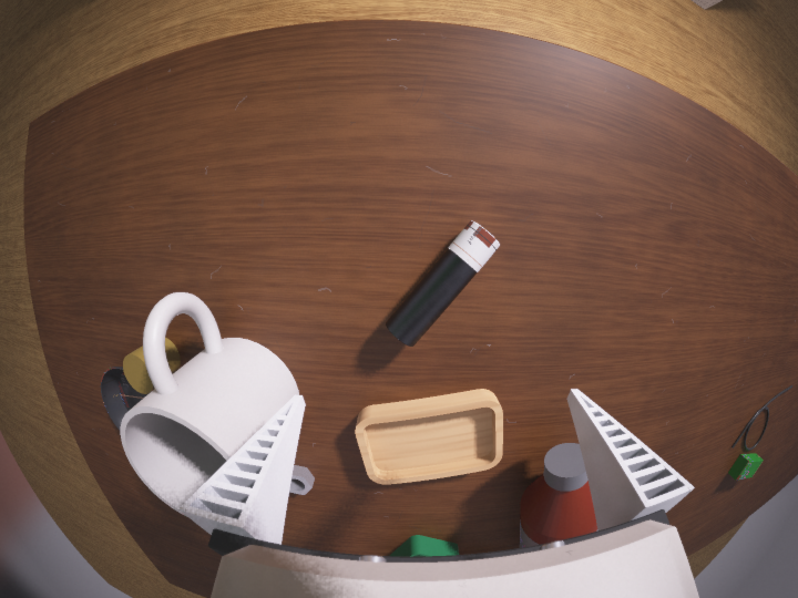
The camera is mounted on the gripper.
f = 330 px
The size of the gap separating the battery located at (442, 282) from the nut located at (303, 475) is 118 millimetres.
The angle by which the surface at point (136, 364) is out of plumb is 89 degrees.
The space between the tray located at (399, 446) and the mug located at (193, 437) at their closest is 35 millimetres.
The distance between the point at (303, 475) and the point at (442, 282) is 154 millimetres.
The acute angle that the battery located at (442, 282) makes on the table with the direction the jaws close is 50 degrees.
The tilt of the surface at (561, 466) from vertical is 0 degrees.
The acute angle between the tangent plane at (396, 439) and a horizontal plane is 0 degrees.
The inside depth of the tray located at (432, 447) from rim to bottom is 8 millimetres.
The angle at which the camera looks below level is 75 degrees.
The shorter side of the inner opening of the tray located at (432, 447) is 46 millimetres.
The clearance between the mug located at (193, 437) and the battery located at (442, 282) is 65 millimetres.
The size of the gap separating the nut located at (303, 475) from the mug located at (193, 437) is 25 millimetres.
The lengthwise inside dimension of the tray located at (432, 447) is 75 millimetres.
